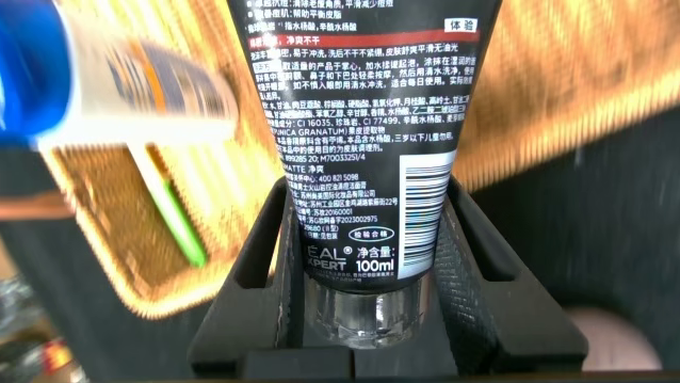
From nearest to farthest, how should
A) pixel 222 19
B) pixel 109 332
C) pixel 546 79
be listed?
pixel 546 79 → pixel 222 19 → pixel 109 332

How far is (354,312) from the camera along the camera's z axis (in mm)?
101

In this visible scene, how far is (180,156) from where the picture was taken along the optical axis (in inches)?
10.88

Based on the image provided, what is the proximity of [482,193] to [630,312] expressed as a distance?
0.131 metres

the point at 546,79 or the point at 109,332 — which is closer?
the point at 546,79

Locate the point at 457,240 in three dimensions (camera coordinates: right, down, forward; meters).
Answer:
(0.030, 0.013, 0.088)

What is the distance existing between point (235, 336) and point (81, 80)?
0.372 ft

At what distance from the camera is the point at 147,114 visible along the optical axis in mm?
155

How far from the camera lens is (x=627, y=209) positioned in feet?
0.764

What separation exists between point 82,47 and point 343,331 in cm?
13.7

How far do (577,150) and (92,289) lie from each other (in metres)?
0.420

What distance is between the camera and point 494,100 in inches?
9.10

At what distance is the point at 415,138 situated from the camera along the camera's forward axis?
8.1cm

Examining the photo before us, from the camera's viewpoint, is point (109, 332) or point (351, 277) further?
point (109, 332)

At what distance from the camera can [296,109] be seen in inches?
3.08

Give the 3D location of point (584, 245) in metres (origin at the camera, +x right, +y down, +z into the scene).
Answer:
(0.170, 0.038, 0.241)

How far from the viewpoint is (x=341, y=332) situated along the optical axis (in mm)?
104

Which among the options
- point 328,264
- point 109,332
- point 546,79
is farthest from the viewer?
point 109,332

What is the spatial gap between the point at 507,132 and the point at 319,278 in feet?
0.621

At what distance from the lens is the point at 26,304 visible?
0.337 m

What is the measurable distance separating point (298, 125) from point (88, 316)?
1.190 ft

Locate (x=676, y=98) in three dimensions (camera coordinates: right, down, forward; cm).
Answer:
(21.0, -5.8, 21.8)

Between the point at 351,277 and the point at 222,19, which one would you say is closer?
the point at 351,277
